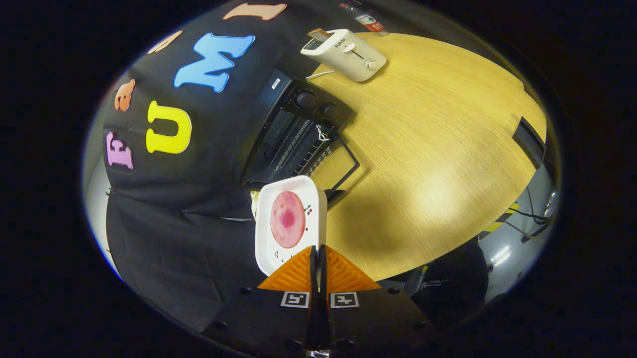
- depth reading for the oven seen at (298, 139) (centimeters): 43.2
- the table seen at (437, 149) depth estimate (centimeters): 21.9
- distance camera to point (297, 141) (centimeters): 43.5
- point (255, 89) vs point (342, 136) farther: point (255, 89)
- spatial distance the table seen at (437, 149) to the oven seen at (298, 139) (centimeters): 34.4
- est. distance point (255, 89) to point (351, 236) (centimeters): 75.4
